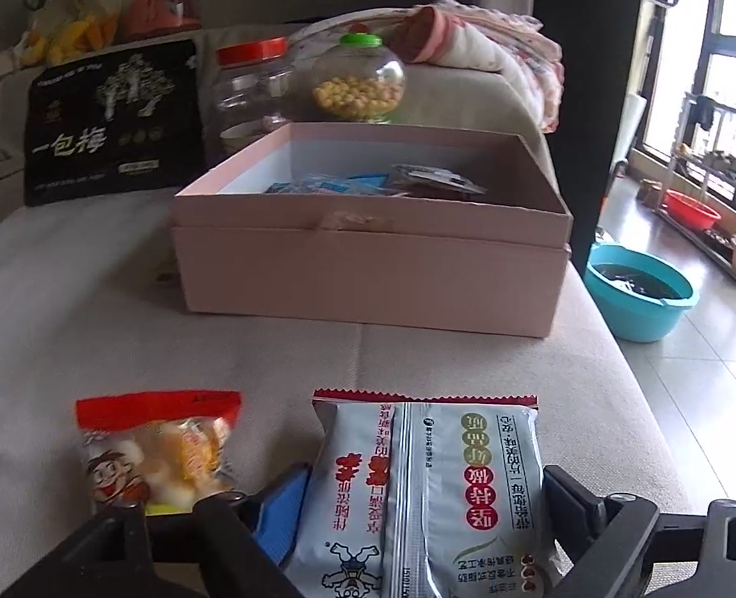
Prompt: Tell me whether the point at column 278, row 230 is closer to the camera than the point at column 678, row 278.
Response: yes

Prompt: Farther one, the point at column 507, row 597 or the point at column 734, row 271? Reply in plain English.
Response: In this photo, of the point at column 507, row 597 and the point at column 734, row 271, the more distant one is the point at column 734, row 271.

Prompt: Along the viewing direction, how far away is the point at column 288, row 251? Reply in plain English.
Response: The estimated depth of the point at column 288, row 251 from the camera is 23.0 cm.

